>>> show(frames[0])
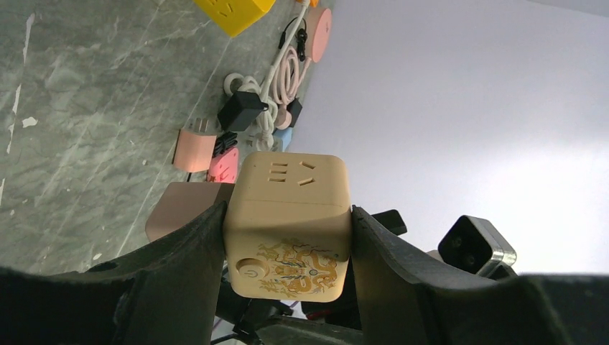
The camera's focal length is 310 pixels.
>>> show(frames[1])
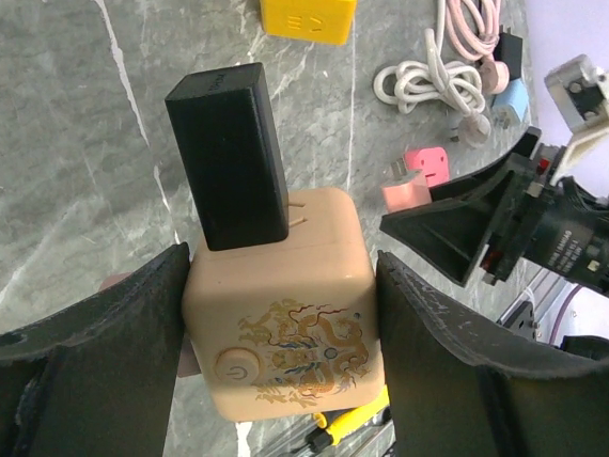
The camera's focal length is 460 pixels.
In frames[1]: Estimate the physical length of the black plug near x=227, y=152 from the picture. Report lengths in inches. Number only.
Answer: 2.1
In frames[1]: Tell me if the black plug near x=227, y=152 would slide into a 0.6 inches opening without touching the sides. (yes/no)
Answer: No.
